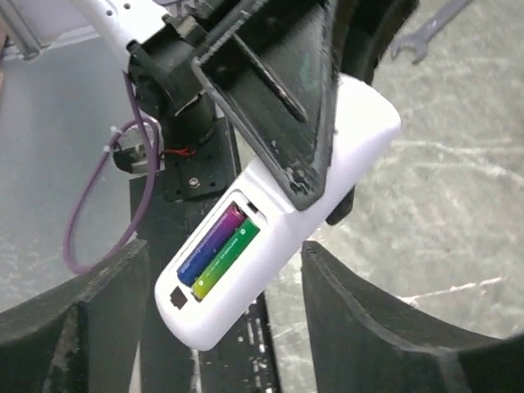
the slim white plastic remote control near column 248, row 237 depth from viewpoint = 19 cm.
